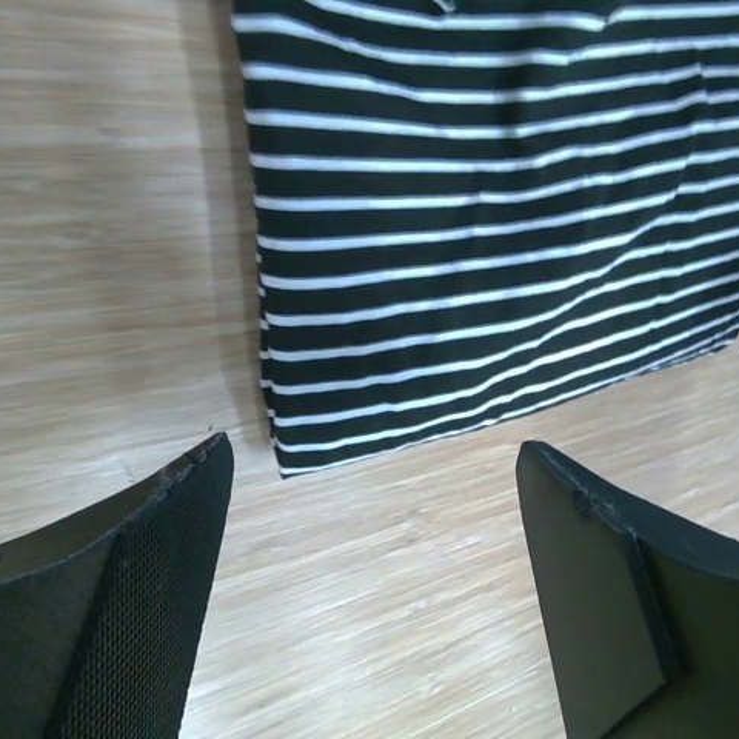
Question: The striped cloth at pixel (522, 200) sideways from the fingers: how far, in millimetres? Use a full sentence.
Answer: The side-to-side move that centers the gripper on the striped cloth at pixel (522, 200) is 46 mm to the right.

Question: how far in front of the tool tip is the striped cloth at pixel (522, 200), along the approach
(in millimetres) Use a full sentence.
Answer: Along where the gripper points, the separation between its tips and the striped cloth at pixel (522, 200) is 84 mm.

